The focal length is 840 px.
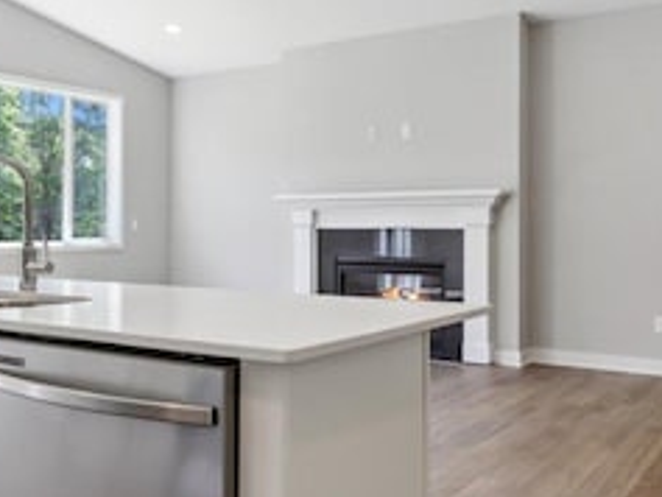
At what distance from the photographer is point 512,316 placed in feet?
21.6

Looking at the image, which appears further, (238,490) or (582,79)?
(582,79)

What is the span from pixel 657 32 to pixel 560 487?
3869 millimetres

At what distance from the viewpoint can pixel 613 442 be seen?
14.6 feet

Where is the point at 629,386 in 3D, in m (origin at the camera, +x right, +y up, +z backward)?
(1.81, -0.87, -5.96)

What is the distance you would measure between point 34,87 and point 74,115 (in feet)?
2.06

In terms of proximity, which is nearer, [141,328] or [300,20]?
[141,328]

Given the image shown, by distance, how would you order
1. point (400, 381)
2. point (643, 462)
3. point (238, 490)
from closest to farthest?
1. point (238, 490)
2. point (400, 381)
3. point (643, 462)

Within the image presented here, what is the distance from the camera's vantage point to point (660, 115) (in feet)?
21.1

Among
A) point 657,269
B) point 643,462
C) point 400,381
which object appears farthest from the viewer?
point 657,269

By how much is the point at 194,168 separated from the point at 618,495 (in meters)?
5.71

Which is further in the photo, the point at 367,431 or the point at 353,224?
the point at 353,224

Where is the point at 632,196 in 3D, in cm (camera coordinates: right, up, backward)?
(201, 37, -651)

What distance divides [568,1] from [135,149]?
4016 mm

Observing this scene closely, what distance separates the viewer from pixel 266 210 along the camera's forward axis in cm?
801

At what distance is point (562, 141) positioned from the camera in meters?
6.73

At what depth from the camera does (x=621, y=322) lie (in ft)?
21.5

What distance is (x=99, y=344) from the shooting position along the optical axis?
4.97 ft

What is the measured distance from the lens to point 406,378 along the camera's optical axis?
5.71 ft

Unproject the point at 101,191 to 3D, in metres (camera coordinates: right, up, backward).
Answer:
(-2.25, 0.56, -7.99)

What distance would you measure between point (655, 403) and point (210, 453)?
457 centimetres

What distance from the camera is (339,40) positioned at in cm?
723

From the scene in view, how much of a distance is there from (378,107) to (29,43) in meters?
3.00
